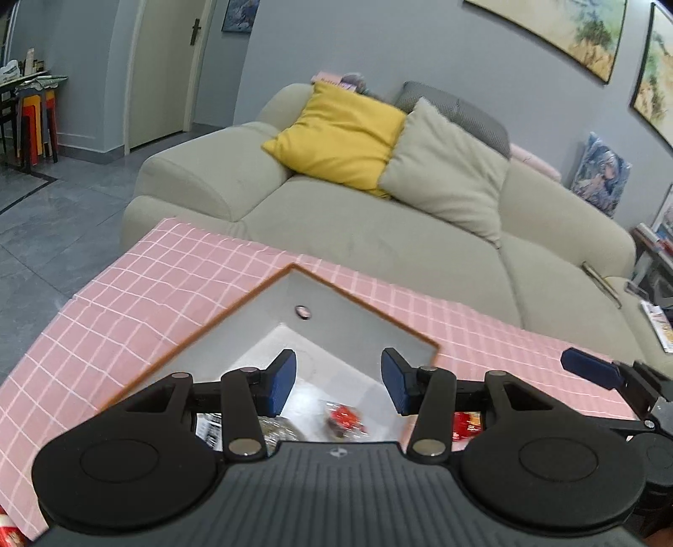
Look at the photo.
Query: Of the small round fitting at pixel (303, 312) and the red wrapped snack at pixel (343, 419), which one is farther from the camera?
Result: That's the small round fitting.
